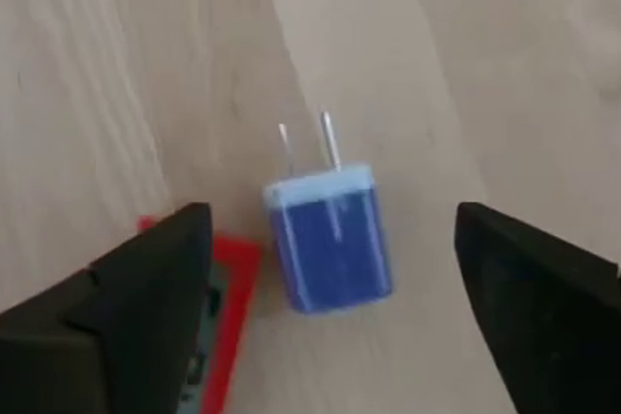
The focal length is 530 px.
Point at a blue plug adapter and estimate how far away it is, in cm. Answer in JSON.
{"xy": [326, 242], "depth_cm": 13.5}
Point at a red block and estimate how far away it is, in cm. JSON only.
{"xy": [217, 325], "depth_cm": 14.5}
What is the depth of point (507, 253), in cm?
8.5
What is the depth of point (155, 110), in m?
0.165
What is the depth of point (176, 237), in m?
0.086
